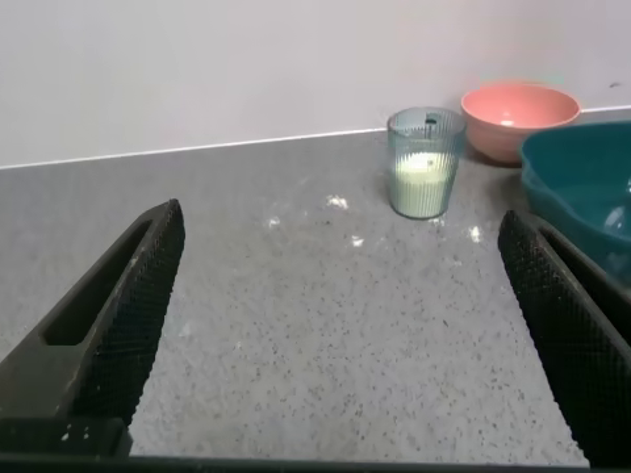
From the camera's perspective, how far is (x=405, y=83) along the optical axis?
0.660m

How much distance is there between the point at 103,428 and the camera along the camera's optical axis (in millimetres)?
60

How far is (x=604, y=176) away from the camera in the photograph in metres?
0.501

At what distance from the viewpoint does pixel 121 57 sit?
61.5cm

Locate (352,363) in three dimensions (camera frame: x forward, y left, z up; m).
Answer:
(0.363, -0.032, -0.108)

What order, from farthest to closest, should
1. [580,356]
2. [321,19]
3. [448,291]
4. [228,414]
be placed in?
[321,19] > [448,291] > [228,414] > [580,356]

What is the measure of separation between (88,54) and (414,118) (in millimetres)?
480

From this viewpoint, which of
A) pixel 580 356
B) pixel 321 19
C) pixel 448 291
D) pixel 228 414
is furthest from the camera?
pixel 321 19

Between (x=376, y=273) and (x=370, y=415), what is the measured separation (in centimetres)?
15.5

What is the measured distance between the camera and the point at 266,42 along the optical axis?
2.013ft

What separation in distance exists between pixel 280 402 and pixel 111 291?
28.1 centimetres

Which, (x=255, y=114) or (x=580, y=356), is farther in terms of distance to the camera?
(x=255, y=114)

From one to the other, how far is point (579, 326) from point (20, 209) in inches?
27.74

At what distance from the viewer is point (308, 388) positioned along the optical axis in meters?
0.348

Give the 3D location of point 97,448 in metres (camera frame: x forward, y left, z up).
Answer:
(0.058, 0.030, -0.030)

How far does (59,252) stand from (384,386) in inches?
16.56

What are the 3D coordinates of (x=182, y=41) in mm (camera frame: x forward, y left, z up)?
(607, 194, 283)

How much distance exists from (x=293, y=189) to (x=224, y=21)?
0.260 metres

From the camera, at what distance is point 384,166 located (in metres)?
0.613

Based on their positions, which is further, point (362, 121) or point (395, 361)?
point (362, 121)

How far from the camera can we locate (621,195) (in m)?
0.499

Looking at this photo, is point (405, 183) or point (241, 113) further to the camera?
point (241, 113)

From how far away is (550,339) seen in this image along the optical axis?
3.76 inches
